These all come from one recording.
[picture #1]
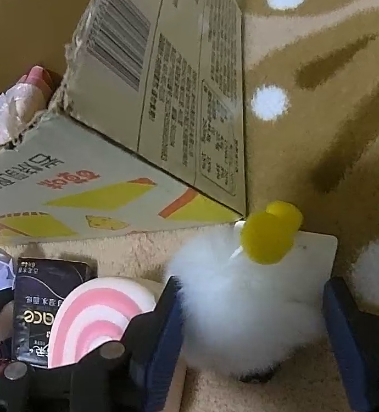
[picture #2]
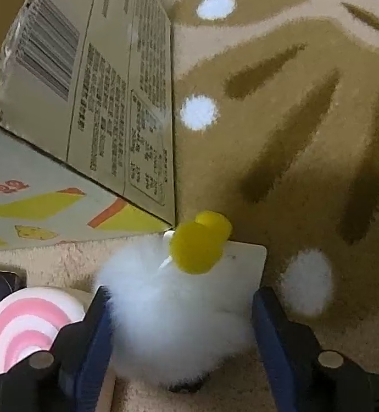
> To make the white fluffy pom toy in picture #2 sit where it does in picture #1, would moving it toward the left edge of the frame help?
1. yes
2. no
2. no
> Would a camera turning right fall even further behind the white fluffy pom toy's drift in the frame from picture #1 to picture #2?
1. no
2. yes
2. yes
